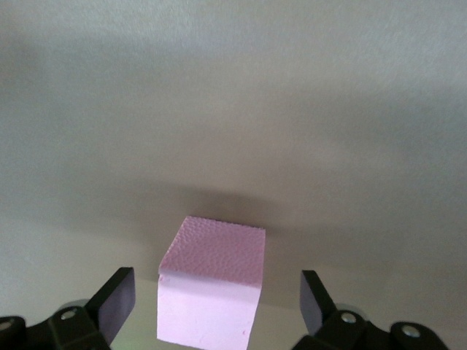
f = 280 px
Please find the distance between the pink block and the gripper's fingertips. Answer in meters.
0.011 metres

